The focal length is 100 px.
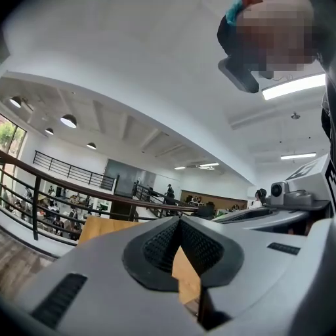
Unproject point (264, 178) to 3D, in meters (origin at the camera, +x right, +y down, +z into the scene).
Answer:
(4.152, 0.480, 3.106)

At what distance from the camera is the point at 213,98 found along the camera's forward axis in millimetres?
2064

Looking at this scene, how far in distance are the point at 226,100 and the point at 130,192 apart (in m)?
7.000

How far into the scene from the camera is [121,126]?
4.701m

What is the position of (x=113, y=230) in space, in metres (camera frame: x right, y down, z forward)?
(-0.491, 0.541, 0.741)

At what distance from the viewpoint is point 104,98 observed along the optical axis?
3.512 feet

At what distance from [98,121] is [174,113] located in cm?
489.1

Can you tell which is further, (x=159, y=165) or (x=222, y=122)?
(x=159, y=165)

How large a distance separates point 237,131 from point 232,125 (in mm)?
458

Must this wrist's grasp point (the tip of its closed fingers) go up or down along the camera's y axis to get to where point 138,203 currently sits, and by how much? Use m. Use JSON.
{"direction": "down", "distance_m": 0.402}

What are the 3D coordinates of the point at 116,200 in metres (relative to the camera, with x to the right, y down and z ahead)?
(-0.619, 0.383, 1.106)

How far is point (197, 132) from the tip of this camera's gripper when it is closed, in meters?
1.879

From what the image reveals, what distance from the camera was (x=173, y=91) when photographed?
62.82 inches

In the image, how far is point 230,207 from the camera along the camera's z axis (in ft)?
13.518

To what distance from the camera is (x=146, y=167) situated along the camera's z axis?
6883 millimetres

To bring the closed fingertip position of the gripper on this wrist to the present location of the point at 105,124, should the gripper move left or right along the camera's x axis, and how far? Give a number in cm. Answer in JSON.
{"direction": "left", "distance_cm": 332.3}

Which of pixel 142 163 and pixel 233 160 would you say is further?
pixel 142 163

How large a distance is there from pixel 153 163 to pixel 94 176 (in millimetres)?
4025

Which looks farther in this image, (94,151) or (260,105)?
(94,151)

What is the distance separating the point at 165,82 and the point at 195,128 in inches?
41.50

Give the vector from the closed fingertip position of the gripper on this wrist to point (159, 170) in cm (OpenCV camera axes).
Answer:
(-66.5, 11.3, 706.3)

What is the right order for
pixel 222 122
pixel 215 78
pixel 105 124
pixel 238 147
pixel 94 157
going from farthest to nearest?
pixel 94 157 > pixel 105 124 > pixel 238 147 > pixel 222 122 > pixel 215 78

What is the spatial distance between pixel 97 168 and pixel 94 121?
285.2 cm

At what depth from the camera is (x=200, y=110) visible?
190.0 cm

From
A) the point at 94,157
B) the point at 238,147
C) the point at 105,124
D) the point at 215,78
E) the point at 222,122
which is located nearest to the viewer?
the point at 215,78

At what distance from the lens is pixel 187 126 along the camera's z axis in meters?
1.657

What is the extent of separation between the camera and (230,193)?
4347 millimetres
